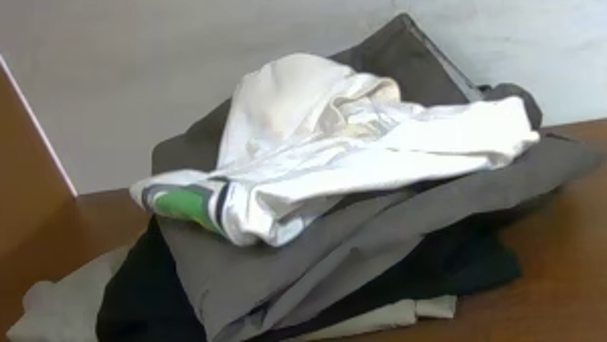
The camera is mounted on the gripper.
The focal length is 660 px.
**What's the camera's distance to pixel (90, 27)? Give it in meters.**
0.698

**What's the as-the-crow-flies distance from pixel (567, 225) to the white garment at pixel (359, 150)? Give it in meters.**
0.169

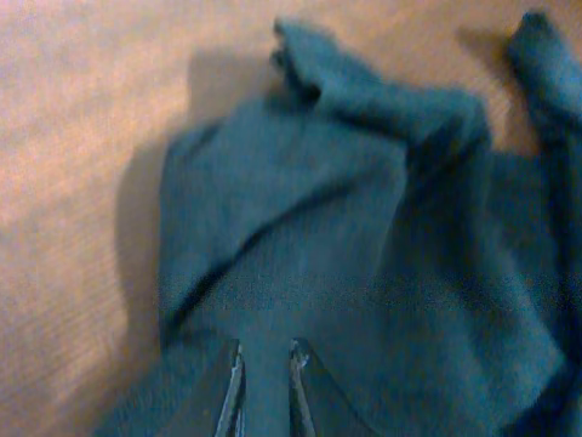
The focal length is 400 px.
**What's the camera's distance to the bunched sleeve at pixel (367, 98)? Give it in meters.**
0.243

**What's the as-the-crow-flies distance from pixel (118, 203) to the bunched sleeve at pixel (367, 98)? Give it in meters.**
0.157

